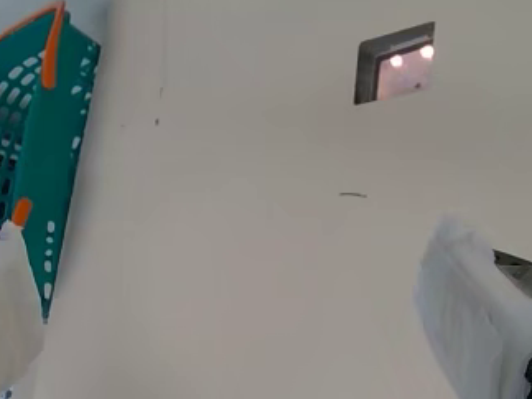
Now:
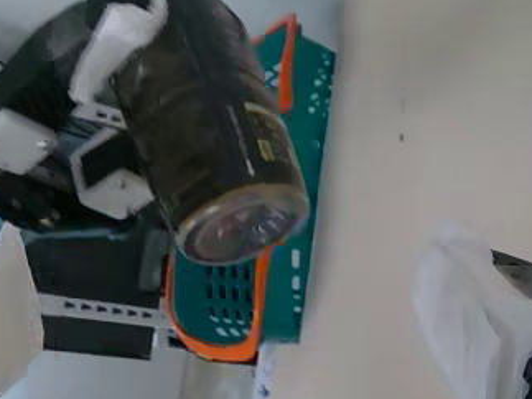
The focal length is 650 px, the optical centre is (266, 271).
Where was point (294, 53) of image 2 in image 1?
[60, 37]
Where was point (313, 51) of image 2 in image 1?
[80, 41]
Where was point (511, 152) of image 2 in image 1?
[248, 137]
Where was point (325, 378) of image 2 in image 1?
[73, 346]
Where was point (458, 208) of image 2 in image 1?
[203, 184]
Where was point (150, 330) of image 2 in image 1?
out of view
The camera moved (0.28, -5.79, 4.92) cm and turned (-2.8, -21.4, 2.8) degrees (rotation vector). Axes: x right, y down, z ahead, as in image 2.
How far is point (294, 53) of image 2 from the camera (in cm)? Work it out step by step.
In image 1: (60, 37)
Lens distortion: small
Corrected for the turn = (60, 37) rotated by (2.8, 21.4, -2.8) degrees = (296, 17)
Parallax in y = 17 - 53 = -36 px
Pixels from centre = 17 - 271 = -254 px
Depth = (focal length * move down - pixels from centre * move ahead) / parallax = (650 * (-5.79) - (-254) * 4.92) / (-36) = (-3763.5 - (-1249.68)) / (-36) = -2513.82 / (-36) = 69.8 cm
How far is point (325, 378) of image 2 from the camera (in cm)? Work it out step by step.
In image 1: (73, 346)
Lens distortion: small
Corrected for the turn = (73, 346) rotated by (2.8, 21.4, -2.8) degrees = (324, 315)
Parallax in y = 315 - 378 = -63 px
Pixels from centre = 315 - 271 = 44 px
Depth = (focal length * move down - pixels from centre * move ahead) / parallax = (650 * (-5.79) - 44 * 4.92) / (-63) = (-3763.5 - 216.48) / (-63) = -3979.98 / (-63) = 63.2 cm
